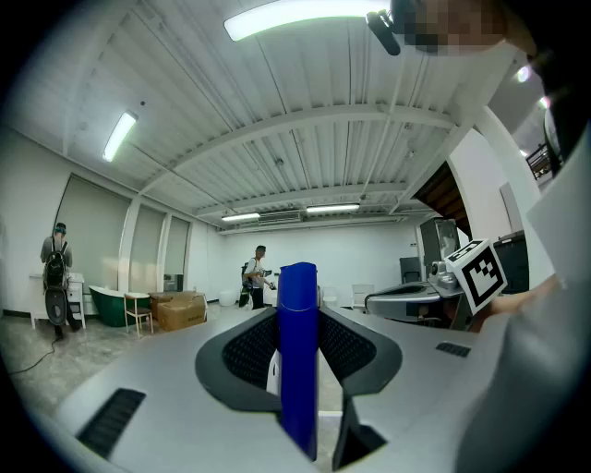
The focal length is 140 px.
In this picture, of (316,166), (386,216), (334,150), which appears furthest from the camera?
(386,216)

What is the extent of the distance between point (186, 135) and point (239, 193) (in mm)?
1784

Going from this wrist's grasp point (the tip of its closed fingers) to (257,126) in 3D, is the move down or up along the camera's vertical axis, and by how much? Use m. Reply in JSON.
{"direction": "up", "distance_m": 1.419}

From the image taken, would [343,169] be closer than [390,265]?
Yes

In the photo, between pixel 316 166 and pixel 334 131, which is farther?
pixel 316 166

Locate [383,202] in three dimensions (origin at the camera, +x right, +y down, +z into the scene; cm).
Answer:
(238.4, -94.6, 337.5)

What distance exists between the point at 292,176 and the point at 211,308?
14.112ft

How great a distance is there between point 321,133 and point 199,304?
369.9 centimetres

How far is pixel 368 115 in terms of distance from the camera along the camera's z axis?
3.759ft

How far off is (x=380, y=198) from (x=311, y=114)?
285.7cm

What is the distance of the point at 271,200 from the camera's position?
316.8 centimetres

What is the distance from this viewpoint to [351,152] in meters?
1.970

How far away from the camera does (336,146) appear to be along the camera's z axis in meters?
1.868

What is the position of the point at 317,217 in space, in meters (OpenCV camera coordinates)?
(0.703, -0.662, 4.557)

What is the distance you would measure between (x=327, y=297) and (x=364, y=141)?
3.684 metres

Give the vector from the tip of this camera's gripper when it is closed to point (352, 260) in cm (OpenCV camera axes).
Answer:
(170.3, 63.5, 393.2)

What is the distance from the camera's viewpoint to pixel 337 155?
2.054 metres

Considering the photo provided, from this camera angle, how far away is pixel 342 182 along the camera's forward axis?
9.129 feet

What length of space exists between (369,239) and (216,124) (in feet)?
14.884

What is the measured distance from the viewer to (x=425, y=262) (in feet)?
10.507

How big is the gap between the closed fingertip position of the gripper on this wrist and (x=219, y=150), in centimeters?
220.9

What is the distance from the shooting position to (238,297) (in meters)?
4.618

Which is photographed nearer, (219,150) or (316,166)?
(219,150)

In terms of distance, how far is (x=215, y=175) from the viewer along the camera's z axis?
7.936 ft

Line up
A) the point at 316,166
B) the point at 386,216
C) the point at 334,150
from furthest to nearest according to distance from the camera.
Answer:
the point at 386,216 > the point at 316,166 > the point at 334,150

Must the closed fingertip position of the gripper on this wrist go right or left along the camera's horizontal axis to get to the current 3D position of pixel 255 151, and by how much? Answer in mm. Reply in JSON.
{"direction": "left", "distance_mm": 640}

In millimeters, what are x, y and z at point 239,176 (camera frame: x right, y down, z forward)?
(-1115, -1202, 2526)
